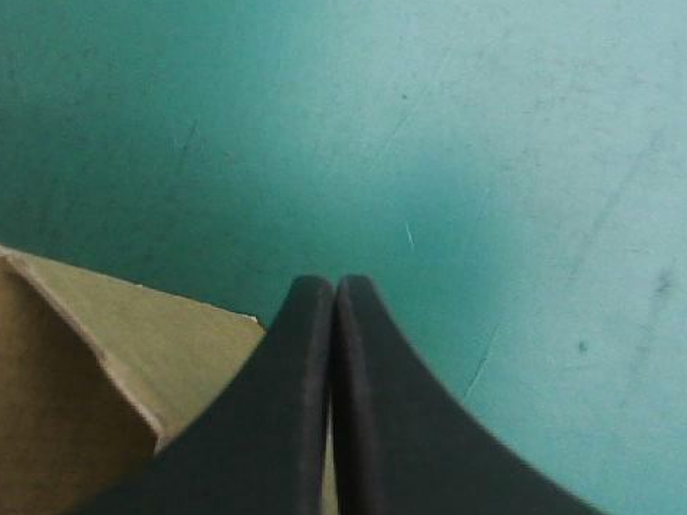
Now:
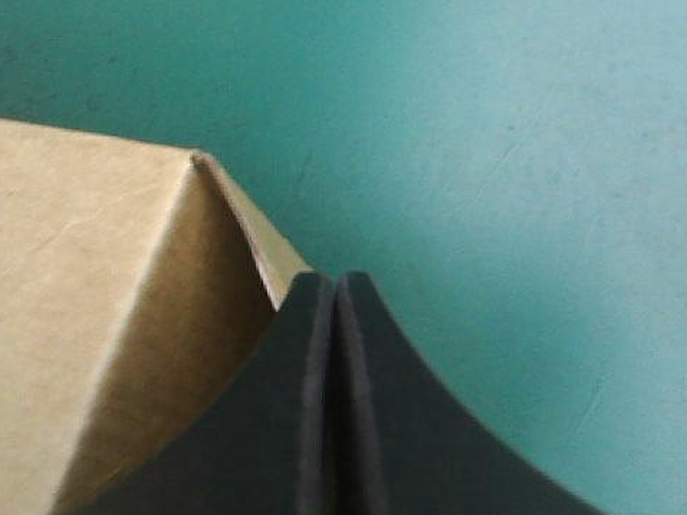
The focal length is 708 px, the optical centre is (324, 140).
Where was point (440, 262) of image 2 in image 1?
[332, 238]
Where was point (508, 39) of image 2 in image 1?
[400, 3]
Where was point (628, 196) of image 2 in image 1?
[519, 168]
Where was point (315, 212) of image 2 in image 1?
[201, 188]
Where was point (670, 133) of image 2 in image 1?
[561, 104]
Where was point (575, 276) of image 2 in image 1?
[465, 250]
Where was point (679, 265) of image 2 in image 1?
[565, 237]
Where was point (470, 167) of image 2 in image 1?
[362, 140]
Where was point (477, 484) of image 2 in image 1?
on the gripper
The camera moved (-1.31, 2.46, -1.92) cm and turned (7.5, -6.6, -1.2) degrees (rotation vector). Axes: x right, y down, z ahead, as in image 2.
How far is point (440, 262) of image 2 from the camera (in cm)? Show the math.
Match in image 1: (332, 238)
Lens distortion: small
Without the rotation = (332, 238) rotated by (-7.5, 6.6, 1.2) degrees = (412, 337)
Parallax in y = 337 − 262 = 75 px
Pixels from centre = 337 − 140 = 197 px
Depth = (focal length × move down − pixels from centre × move ahead) / parallax = (708 × 2.46 − 197 × (-1.92)) / 75 = (1741.68 − (-378.24)) / 75 = 2119.92 / 75 = 28.3 cm
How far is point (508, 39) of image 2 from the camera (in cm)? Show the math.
Match in image 1: (400, 3)
Lens distortion: small
Without the rotation = (400, 3) rotated by (-7.5, 6.6, 1.2) degrees = (484, 98)
Parallax in y = 98 − 39 = 59 px
Pixels from centre = 98 − 140 = -42 px
Depth = (focal length × move down − pixels from centre × move ahead) / parallax = (708 × 2.46 − (-42) × (-1.92)) / 59 = (1741.68 − 80.64) / 59 = 1661.04 / 59 = 28.2 cm
